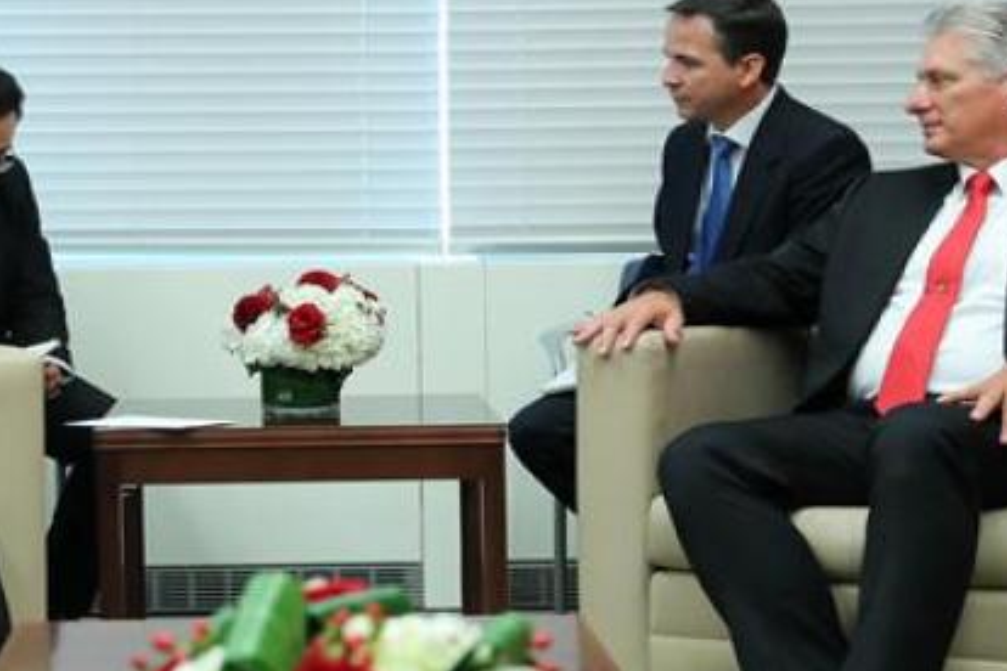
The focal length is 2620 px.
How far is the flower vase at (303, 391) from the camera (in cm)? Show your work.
Endpoints: (258, 376), (347, 377)
True size ~ 16.7 cm
Apparent size = sqrt((347 - 258)**2 + (377 - 376)**2) = 89 px
Distance from the camera = focal length * true size / apparent size = 2620 * 16.7 / 89 = 491.6 cm
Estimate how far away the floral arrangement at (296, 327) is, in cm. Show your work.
Endpoints: (227, 321), (387, 325)
True size ~ 29.7 cm
Apparent size = sqrt((387 - 227)**2 + (325 - 321)**2) = 160 px
Distance from the camera = focal length * true size / apparent size = 2620 * 29.7 / 160 = 486.3 cm
